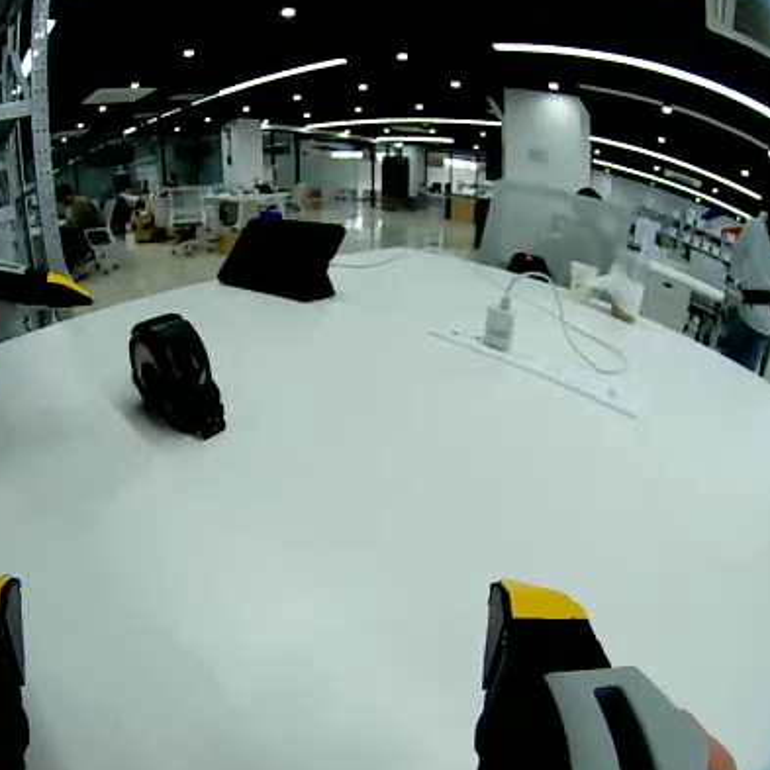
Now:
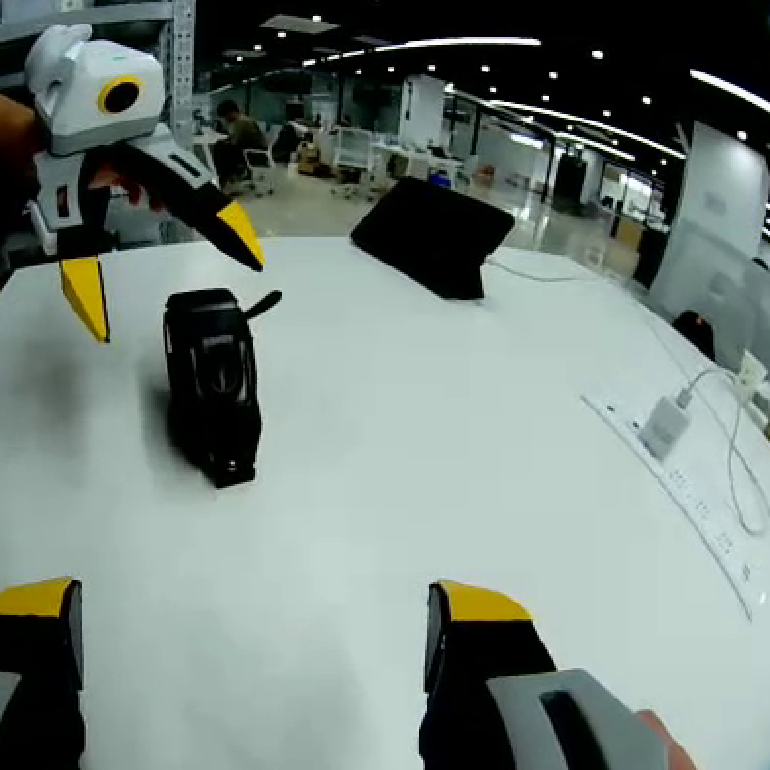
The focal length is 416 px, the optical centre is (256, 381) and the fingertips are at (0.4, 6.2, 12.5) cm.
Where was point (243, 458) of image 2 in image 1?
[216, 415]
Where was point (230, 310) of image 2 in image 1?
[180, 321]
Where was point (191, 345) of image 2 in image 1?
[164, 347]
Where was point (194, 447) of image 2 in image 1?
[180, 419]
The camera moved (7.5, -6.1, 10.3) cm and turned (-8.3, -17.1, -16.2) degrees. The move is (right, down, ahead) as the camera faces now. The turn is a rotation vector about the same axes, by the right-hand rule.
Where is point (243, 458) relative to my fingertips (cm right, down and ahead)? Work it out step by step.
In image 1: (216, 415)
Lens distortion: small
Corrected for the turn = (216, 415) rotated by (8.3, 17.1, 16.2) degrees = (341, 360)
Shift in x = 341 - 243 = 98 px
Pixels from centre = 341 - 256 = 85 px
Depth = (focal length * move right - pixels from centre * move ahead) / shift = (416 * 7.5 - 85 * 10.3) / 98 = (3120 - 875.5) / 98 = 2244.5 / 98 = 22.9 cm
Right of the camera = (x - centre x) * depth / focal length = (243 - 256) * 22.9 / 416 = -0.7 cm
Down from the camera = (y - centre y) * depth / focal length = (458 - 381) * 22.9 / 416 = 4.2 cm
From the fingertips = (right, down, depth) - fingertips = (-0.7, 4.2, 22.9) - (0.4, 6.2, 12.5) = (-1.1, -2.0, 10.4) cm
Would the fingertips close on that exact spot? no
